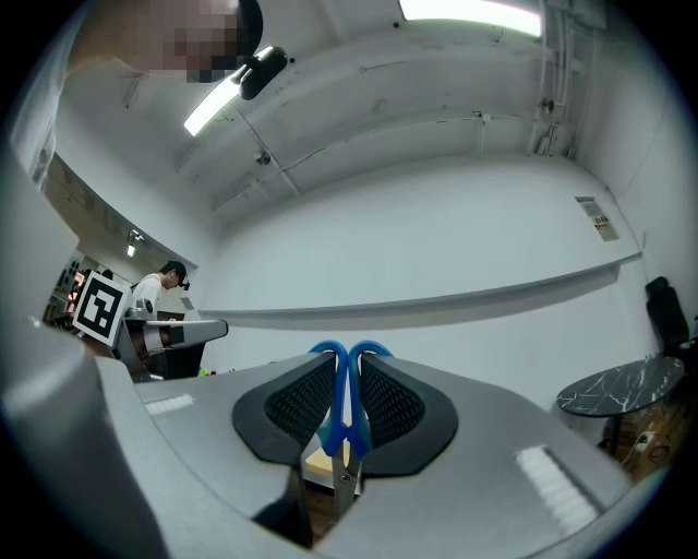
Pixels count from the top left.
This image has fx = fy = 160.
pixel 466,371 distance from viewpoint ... 2.6 feet
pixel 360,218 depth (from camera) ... 4.7 feet
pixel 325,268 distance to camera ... 4.3 feet
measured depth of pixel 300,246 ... 5.0 feet
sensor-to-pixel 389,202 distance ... 4.6 feet
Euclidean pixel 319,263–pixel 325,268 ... 0.3 feet
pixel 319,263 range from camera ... 4.4 feet
